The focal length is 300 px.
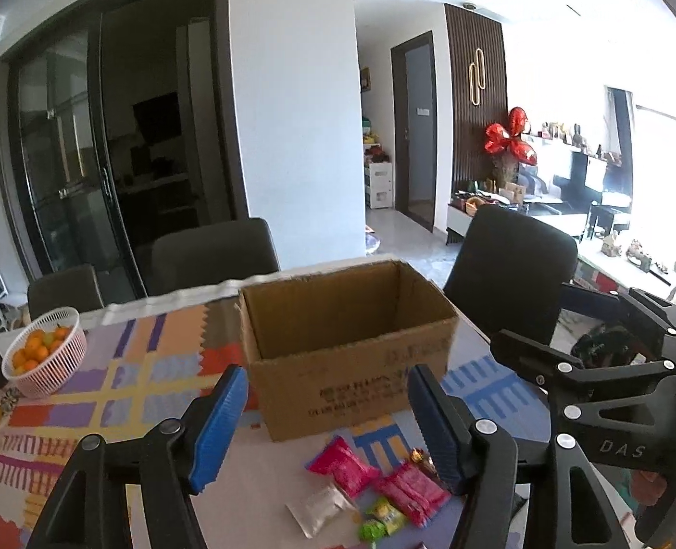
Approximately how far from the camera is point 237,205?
134.1cm

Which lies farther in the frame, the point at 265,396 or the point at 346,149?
the point at 346,149

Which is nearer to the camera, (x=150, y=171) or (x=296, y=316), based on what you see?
(x=296, y=316)

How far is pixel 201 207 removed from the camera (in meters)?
1.539

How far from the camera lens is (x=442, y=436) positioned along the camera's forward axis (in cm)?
7.6

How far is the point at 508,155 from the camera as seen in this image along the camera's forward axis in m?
2.223

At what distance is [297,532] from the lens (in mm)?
218

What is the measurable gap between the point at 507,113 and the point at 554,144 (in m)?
0.829

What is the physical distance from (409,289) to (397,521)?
0.300 meters

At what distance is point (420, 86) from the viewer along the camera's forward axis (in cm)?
284.4

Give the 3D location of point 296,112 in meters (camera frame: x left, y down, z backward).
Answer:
(0.185, -0.758, -1.220)

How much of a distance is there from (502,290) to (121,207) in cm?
181.7

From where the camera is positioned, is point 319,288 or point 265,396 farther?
point 319,288

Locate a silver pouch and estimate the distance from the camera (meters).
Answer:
(319, 509), 0.226 meters

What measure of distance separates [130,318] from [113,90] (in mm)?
2135

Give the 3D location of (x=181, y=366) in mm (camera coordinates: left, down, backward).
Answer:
(274, 157, -446)

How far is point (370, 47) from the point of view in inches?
123.04

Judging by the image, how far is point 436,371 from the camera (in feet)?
1.094
